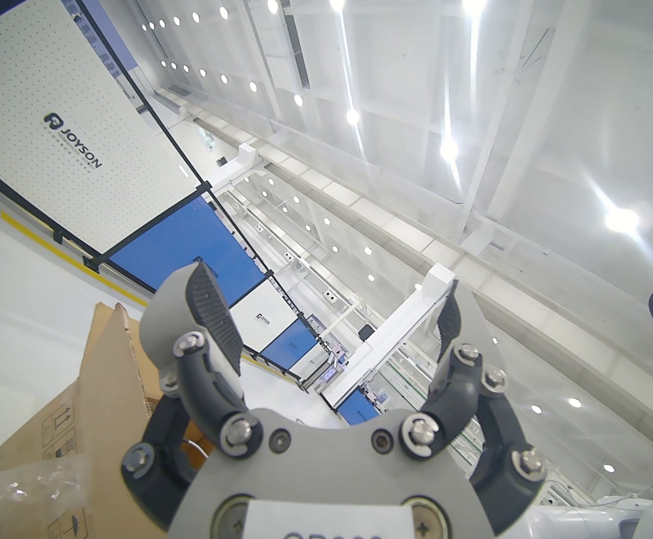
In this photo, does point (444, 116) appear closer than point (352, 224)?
Yes

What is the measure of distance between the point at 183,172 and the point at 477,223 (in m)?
8.86

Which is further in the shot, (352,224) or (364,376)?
(352,224)

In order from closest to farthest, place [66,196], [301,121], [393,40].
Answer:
[66,196] < [393,40] < [301,121]

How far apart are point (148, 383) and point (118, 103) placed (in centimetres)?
202.6

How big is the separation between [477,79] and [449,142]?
172.8cm

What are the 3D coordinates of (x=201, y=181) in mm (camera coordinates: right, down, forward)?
(-1172, -781, 2119)

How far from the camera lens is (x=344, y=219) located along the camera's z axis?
1068.1cm

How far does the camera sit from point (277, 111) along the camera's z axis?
10.94 meters

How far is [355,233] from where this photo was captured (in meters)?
10.46

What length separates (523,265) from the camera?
787.2 centimetres

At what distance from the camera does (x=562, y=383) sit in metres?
7.13

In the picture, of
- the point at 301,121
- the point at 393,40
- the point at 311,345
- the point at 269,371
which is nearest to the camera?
the point at 269,371

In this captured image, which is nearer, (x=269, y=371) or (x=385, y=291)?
(x=269, y=371)

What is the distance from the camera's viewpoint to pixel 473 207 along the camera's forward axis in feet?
26.36

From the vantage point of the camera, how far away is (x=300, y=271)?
1069.9 cm

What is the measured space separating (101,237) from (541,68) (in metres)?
8.30

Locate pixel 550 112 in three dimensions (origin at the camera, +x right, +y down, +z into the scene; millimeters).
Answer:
(4912, -3569, 5073)

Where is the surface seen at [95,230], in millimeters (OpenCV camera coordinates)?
(-1828, -294, 1769)

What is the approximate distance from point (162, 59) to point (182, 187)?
59.009 ft

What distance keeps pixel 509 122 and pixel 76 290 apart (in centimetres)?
861.4

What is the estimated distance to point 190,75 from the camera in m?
13.50

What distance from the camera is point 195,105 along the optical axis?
1341.0 centimetres
